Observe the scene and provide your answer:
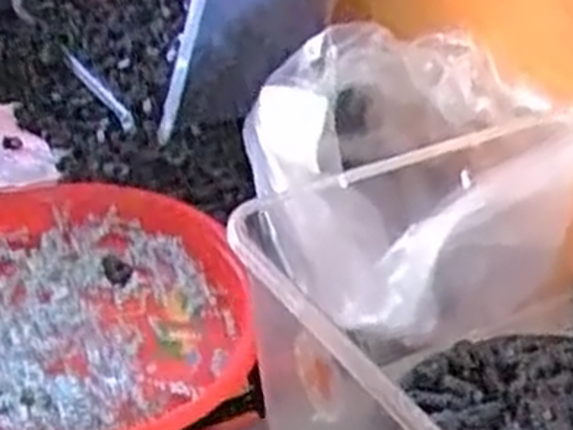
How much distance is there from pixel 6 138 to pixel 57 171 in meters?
0.057

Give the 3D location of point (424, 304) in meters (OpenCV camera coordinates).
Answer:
(0.080, 0.052, 0.604)

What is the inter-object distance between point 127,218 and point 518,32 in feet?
1.270

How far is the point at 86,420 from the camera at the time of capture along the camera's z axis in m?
0.549

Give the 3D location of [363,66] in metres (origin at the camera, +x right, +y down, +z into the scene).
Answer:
(0.055, -0.107, 0.754)

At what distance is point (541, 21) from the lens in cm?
85.7

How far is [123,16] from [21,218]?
9.70 inches

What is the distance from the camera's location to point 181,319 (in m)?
0.628

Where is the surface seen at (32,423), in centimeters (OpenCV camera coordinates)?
(-13.6, 11.2, 53.8)

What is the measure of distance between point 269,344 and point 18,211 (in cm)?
21.5

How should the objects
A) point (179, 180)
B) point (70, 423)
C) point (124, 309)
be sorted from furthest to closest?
point (179, 180)
point (124, 309)
point (70, 423)

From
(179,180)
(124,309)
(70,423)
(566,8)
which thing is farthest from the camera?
(566,8)

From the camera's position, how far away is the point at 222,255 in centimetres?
65.8

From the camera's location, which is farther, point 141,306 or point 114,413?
point 141,306

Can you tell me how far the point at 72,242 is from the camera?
0.674 m

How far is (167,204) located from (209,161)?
5.0cm

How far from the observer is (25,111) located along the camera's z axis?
2.686 feet

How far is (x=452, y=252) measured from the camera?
592mm

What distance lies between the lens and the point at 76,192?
0.685 meters

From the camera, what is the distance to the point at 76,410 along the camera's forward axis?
0.552 meters

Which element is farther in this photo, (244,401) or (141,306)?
(141,306)

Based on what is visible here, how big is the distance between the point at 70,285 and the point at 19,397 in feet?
0.363
